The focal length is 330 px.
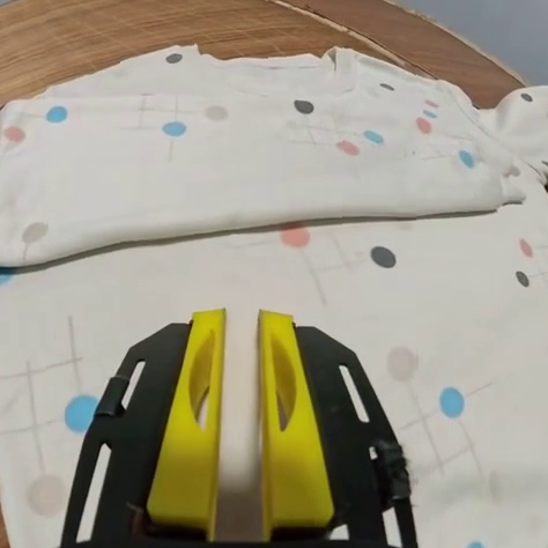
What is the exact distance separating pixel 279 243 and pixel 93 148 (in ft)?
0.660

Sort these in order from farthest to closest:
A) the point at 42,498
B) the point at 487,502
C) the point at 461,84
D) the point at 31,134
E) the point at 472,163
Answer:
the point at 461,84 > the point at 472,163 > the point at 31,134 > the point at 487,502 > the point at 42,498

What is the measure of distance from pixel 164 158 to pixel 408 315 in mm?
250

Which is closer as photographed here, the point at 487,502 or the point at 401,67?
the point at 487,502

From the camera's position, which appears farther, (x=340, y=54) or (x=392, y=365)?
(x=340, y=54)

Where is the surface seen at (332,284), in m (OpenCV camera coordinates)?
(0.045, 0.008, 0.249)

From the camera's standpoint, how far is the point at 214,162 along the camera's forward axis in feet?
0.957

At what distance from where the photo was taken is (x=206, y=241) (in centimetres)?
24.9

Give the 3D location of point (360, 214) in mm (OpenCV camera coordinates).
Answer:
(78, -55, 294)

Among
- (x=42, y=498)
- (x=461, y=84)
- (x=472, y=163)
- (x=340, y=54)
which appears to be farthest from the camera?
(x=461, y=84)

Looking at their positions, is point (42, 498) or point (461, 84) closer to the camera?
point (42, 498)

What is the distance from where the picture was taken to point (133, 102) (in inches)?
12.82

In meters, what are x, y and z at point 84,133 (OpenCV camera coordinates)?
(-0.186, -0.150, 0.285)

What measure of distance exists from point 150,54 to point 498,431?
58.9cm

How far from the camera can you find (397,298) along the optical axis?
25.4 cm

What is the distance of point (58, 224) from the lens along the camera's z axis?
0.219 m

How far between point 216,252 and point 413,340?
16.4cm

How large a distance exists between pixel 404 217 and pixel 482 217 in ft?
0.400

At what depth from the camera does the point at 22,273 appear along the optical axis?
20.0 centimetres

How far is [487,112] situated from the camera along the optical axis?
512mm

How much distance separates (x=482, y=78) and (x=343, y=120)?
771 mm

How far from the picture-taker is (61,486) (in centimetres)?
13.3

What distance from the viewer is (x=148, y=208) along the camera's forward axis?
24.5cm
